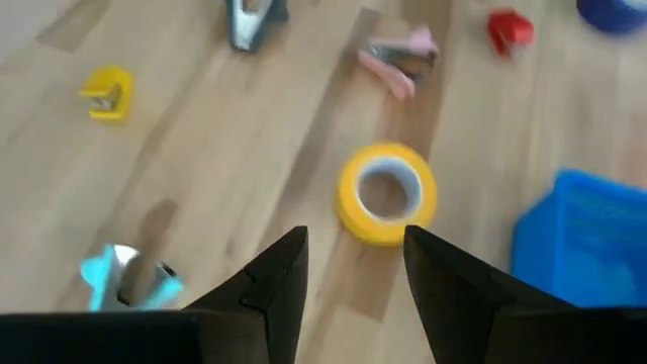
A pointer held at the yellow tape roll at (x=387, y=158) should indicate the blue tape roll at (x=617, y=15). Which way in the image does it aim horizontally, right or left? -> Right
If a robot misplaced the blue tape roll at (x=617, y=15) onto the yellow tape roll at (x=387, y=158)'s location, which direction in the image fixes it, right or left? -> Right
